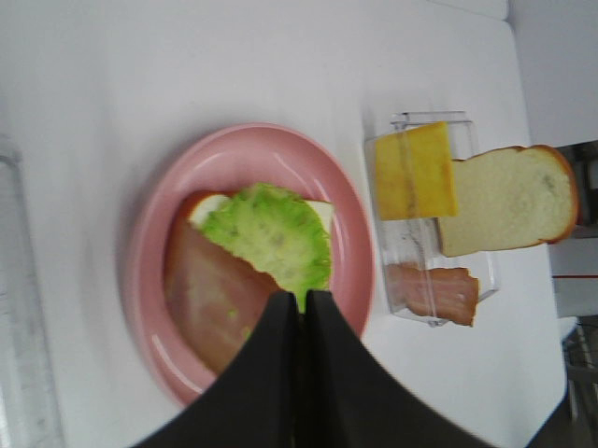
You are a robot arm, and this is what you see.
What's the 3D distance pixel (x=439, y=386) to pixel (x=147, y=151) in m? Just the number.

0.397

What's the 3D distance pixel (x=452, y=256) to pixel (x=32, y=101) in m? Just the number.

0.414

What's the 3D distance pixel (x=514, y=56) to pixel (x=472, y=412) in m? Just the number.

0.513

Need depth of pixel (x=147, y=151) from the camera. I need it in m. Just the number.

0.297

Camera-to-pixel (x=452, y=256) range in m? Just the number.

0.501

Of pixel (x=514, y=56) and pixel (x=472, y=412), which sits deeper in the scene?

pixel (x=514, y=56)

